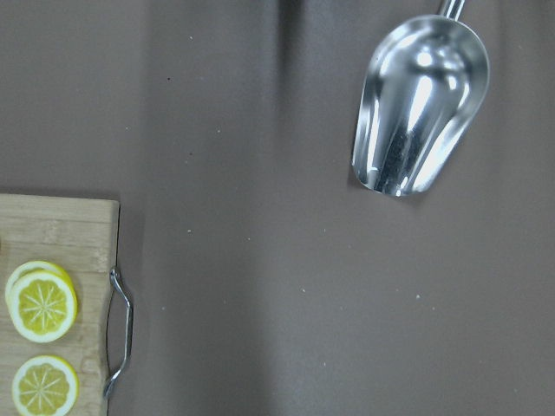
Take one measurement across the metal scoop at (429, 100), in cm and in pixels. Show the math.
Real span ≈ 9.6 cm
Opposite edges: (367, 70), (470, 121)
Span in the image = √((470 − 367)² + (121 − 70)²) = 115 px
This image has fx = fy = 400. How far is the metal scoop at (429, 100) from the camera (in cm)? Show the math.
Distance from the camera = focal length × real span / span in the image = 400 × 9.6 / 115 = 33.4 cm
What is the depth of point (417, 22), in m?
0.324
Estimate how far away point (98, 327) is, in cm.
35.7
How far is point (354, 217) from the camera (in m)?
0.368
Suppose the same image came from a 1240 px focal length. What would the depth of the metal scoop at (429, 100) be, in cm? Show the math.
Distance from the camera = focal length × real span / span in the image = 1240 × 9.6 / 115 = 103.5 cm
